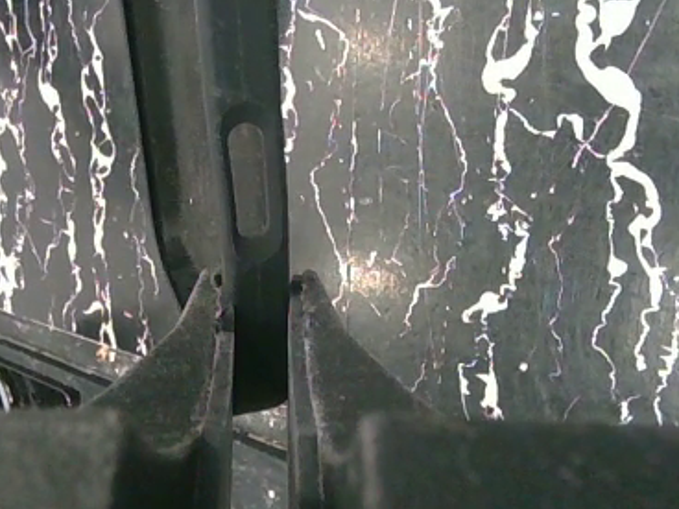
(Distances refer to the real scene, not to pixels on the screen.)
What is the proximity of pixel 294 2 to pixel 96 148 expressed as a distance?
19.0cm

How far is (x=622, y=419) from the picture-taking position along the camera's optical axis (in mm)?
303

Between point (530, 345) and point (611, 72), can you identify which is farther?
point (530, 345)

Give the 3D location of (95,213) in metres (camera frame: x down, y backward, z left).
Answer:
(-0.029, -0.488, 0.169)

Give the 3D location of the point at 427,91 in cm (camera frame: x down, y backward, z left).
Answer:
(-7.5, -33.1, -4.0)

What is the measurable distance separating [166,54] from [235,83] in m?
0.060

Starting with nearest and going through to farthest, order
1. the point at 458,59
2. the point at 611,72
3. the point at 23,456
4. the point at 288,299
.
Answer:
the point at 23,456 → the point at 288,299 → the point at 611,72 → the point at 458,59

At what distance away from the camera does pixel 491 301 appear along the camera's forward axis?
327mm

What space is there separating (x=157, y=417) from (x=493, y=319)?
26.6cm

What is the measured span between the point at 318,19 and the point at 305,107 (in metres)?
0.045

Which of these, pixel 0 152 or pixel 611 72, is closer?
pixel 611 72

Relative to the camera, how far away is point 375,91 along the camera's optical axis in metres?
0.347

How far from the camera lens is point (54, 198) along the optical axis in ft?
1.689

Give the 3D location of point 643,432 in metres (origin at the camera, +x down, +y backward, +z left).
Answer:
(0.008, -0.036, -0.014)

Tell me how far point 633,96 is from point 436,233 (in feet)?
0.335

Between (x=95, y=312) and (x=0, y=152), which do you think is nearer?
(x=95, y=312)

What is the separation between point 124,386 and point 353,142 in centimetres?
28.3

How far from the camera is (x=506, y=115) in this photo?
0.312 metres

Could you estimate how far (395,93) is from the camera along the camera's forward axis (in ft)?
1.118

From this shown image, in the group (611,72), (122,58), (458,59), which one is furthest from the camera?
(122,58)

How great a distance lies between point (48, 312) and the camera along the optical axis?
537mm

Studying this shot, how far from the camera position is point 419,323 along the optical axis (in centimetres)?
35.0

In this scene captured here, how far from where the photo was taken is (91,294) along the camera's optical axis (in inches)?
19.76
